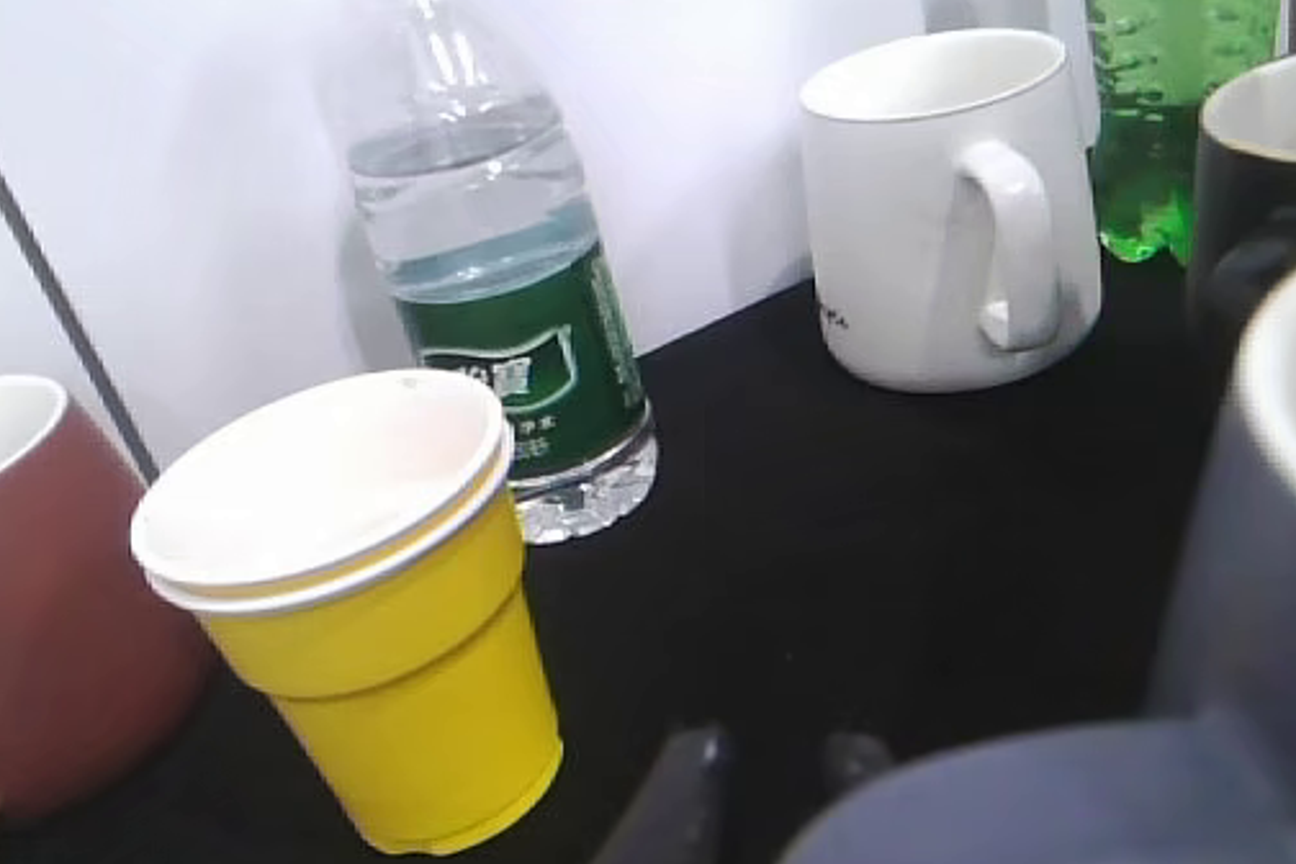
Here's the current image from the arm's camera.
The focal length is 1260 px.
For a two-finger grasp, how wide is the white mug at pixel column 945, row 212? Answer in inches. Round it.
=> Approximately 3 in
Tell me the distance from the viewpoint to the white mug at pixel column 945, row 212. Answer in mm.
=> Approximately 360 mm
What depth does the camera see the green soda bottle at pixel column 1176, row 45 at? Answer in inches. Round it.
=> Approximately 16 in
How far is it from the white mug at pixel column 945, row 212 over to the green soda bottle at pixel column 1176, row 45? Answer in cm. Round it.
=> Approximately 11 cm
